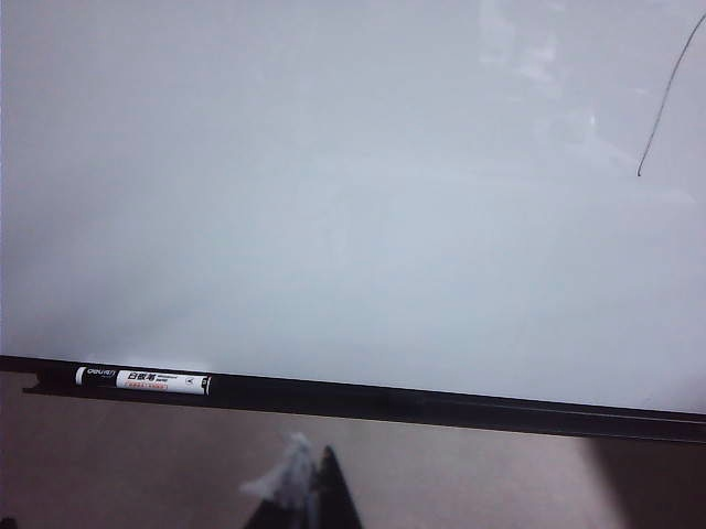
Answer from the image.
### fingertips to the whiteboard at pixel (378, 193) under 10 cm?
Nope.

